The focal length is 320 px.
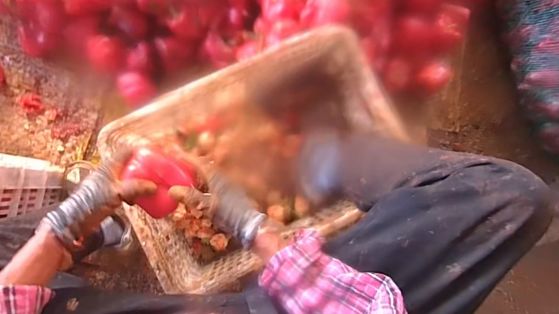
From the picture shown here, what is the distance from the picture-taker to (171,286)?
21.40 inches

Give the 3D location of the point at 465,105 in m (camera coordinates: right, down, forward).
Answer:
(0.488, -0.134, 0.839)

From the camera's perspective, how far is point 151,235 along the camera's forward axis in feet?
1.796

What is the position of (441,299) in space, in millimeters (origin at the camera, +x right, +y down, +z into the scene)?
(193, 170, 383)

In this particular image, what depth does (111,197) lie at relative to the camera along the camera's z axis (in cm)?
37.9

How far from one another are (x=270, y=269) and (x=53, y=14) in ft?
2.503

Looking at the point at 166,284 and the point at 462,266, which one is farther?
the point at 166,284

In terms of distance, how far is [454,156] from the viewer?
457mm

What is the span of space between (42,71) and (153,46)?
0.298 m

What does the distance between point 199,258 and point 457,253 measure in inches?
21.21

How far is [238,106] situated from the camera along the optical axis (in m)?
0.683

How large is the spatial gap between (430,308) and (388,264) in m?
0.067

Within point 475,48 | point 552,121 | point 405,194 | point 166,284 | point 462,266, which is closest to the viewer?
point 462,266

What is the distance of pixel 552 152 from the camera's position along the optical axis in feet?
2.506

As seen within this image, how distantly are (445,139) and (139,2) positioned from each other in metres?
0.807

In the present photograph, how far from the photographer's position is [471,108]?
2.750 feet

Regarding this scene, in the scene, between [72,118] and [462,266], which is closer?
[462,266]

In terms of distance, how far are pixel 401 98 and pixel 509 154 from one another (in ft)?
1.023

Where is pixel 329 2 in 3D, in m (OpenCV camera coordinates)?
(0.104, -0.323, 0.667)

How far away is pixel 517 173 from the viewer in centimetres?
36.3

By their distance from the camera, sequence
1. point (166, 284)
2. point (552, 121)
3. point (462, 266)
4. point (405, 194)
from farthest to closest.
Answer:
point (552, 121) → point (166, 284) → point (405, 194) → point (462, 266)

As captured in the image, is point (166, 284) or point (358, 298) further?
point (166, 284)

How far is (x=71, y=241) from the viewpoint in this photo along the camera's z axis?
368 mm
